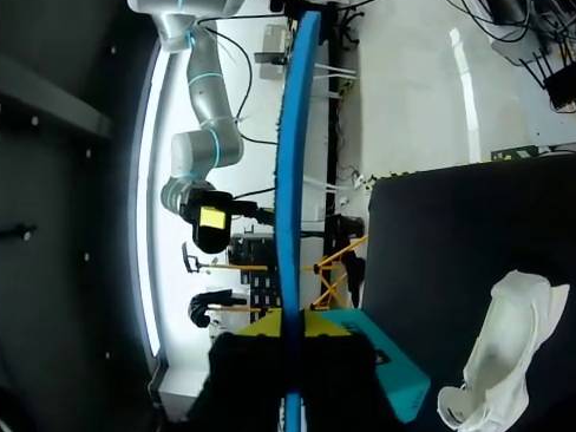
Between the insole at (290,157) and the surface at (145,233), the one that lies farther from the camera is the surface at (145,233).
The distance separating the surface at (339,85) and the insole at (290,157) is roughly 3.53 m.
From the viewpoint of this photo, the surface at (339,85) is 3.05 m away.
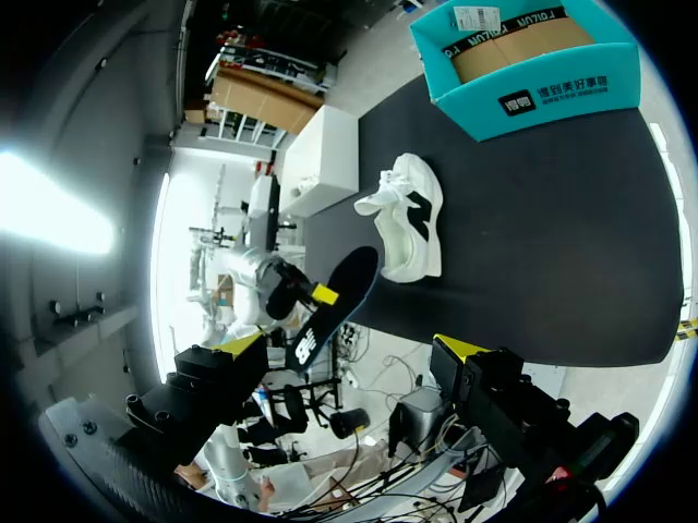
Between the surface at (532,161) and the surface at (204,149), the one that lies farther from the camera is the surface at (204,149).
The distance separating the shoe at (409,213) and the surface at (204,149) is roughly 5.45 m.
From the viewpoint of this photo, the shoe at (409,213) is 0.43 m away.
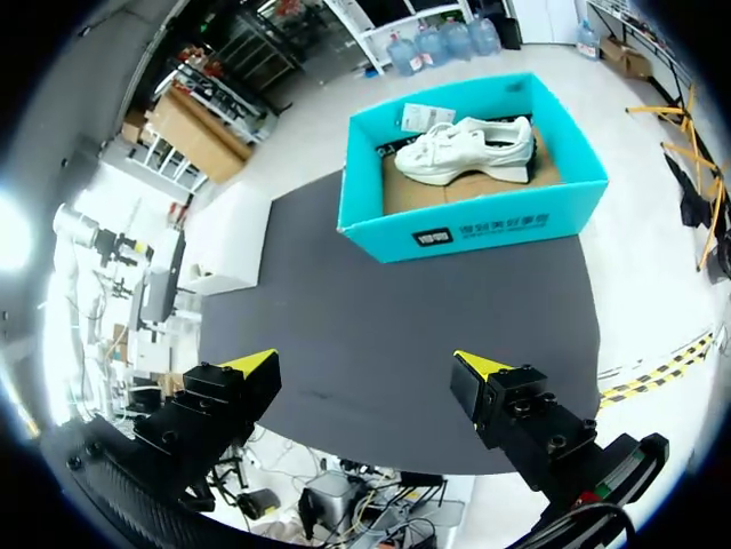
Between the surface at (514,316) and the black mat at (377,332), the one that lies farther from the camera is the black mat at (377,332).
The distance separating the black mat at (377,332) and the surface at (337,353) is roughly 0.10 m.
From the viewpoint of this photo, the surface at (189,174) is 3.73 m away.
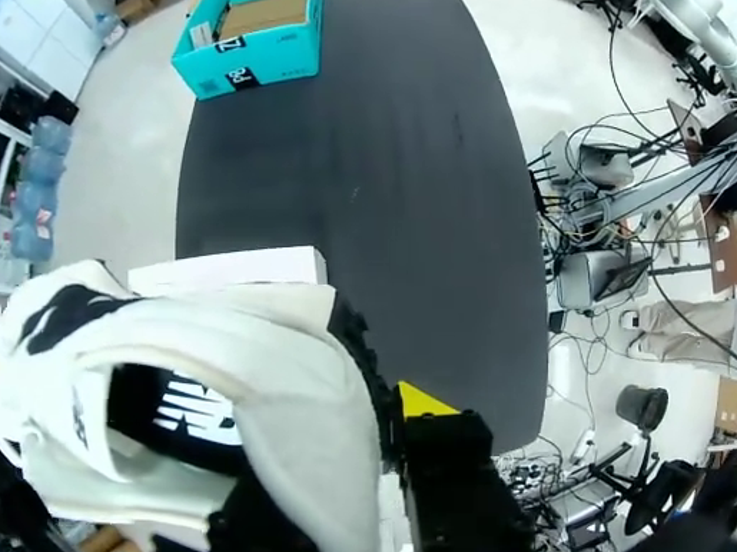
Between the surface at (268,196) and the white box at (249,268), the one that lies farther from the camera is the surface at (268,196).
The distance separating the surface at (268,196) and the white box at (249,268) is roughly 0.21 m.
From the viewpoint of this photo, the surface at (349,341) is 0.12 m away.
